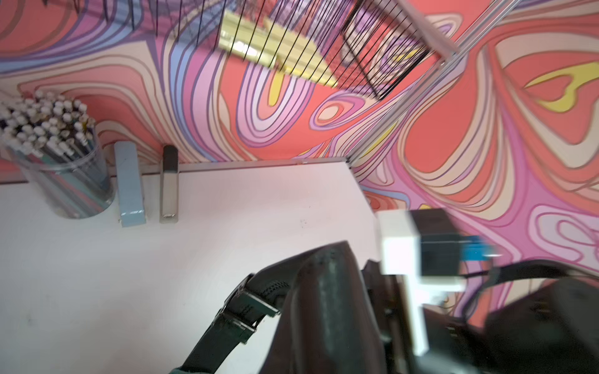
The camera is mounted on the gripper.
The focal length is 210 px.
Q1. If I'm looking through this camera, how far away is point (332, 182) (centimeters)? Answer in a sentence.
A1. Point (332, 182) appears at a camera distance of 74.1 cm.

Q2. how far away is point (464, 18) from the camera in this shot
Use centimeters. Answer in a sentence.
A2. Point (464, 18) appears at a camera distance of 50.9 cm.

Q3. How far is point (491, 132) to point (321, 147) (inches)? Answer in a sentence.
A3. Between point (491, 132) and point (321, 147), the distance is 18.5 in.

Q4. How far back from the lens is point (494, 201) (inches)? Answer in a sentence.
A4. Measured from the camera, point (494, 201) is 21.5 in away.

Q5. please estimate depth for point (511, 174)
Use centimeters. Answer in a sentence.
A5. The distance between the lens and point (511, 174) is 51.7 cm.

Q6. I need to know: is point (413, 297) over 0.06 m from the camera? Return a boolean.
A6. True

